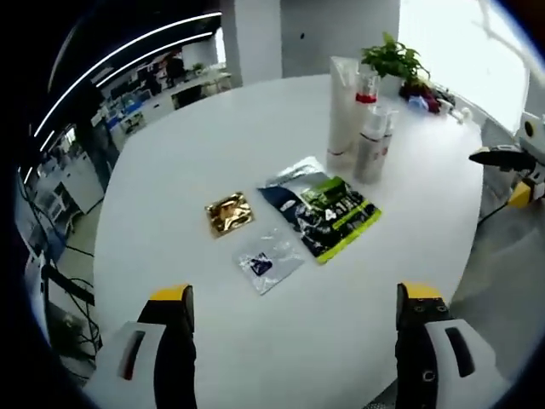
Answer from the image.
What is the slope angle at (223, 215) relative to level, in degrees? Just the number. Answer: 0
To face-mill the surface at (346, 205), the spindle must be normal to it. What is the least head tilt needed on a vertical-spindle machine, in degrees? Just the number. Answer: 2
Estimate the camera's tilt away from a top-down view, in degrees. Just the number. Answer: 41
